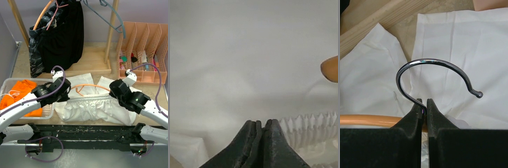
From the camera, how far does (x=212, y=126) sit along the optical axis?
0.29 meters

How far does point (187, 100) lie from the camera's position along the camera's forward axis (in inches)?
11.08

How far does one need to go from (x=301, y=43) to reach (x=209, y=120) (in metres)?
0.11

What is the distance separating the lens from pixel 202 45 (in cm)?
27.1

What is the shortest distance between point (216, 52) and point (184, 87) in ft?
0.14

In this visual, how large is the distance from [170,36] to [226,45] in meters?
0.05

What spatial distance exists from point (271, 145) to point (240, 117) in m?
0.19

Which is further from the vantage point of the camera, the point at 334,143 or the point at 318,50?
the point at 318,50

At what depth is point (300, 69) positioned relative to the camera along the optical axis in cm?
29.3

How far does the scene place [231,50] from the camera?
276 mm

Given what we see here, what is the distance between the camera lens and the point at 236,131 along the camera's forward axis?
0.30 metres

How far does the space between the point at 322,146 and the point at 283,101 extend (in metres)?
0.14

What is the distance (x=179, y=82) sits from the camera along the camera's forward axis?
0.905 feet

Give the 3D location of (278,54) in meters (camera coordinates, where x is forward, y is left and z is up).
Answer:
(0.285, -0.024, 0.028)

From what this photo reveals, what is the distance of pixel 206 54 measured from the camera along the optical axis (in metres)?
0.27

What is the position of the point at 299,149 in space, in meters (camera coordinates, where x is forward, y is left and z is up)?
(0.153, -0.024, -0.033)

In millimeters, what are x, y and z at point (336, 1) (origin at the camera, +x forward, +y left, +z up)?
(281, -79, 80)

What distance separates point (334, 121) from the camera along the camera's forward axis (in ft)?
0.50

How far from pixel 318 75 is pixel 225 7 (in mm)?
111

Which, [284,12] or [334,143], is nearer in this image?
[334,143]
